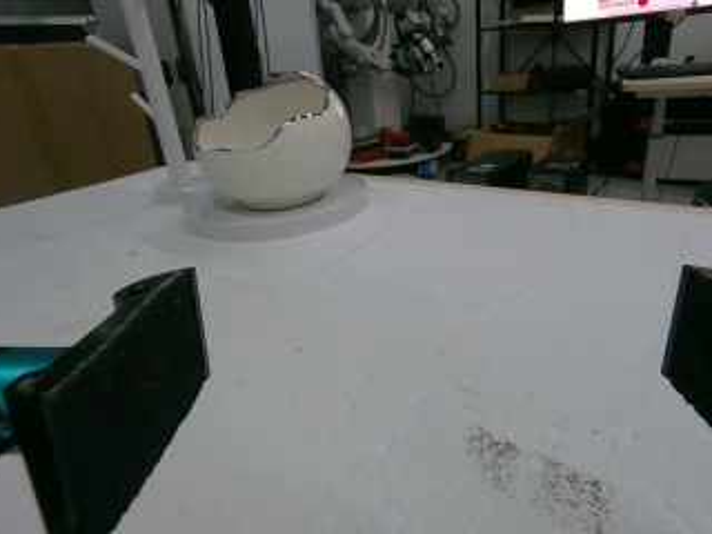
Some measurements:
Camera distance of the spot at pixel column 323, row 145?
About 38.5 centimeters.
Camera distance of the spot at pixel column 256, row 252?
About 37.0 centimeters.
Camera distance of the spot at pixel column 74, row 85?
About 120.8 centimeters.
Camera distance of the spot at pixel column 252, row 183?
About 39.0 centimeters.
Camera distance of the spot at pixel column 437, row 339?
About 23.5 centimeters.
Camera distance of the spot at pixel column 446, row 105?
About 327.3 centimeters.
